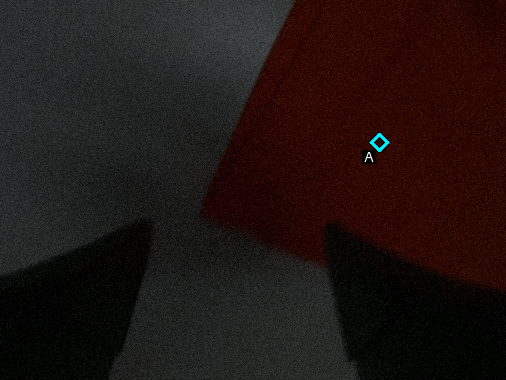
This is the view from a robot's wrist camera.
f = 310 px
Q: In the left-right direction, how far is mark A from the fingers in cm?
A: Right by 9.1 centimetres
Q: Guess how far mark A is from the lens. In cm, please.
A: 19.9 centimetres
